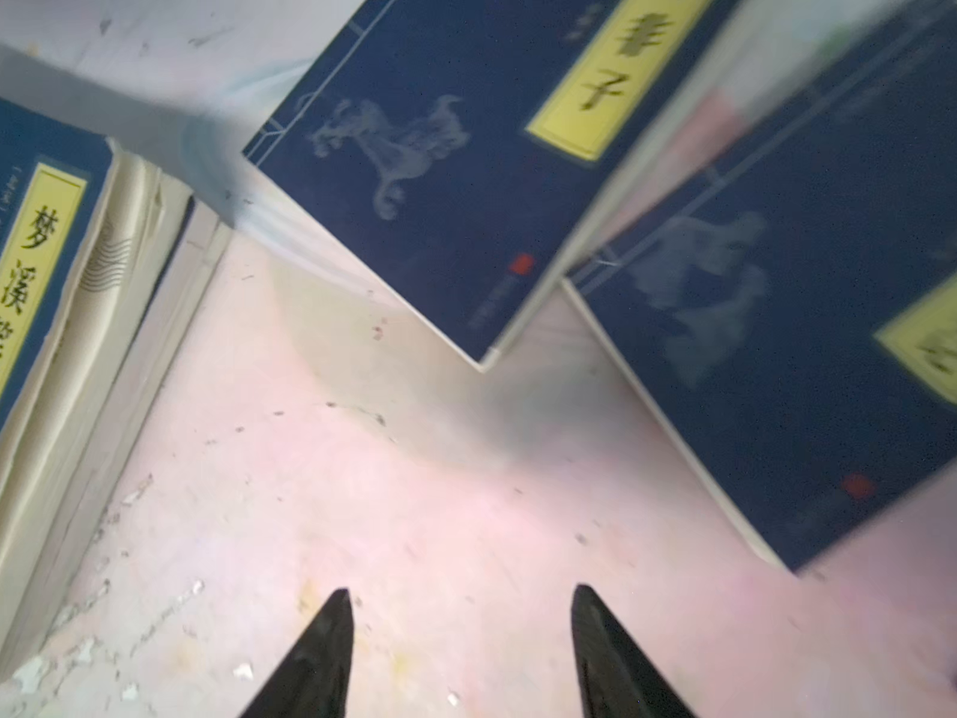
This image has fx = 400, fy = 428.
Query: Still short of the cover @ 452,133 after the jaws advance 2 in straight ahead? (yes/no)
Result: yes
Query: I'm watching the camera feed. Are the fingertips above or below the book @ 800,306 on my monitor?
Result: below
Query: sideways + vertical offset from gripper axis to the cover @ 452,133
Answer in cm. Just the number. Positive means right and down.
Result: +0.1, -9.3
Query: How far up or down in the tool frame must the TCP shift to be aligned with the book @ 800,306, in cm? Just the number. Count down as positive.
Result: -3.8
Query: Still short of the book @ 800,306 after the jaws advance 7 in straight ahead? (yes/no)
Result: no
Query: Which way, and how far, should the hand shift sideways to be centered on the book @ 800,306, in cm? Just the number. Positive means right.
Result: +13.6
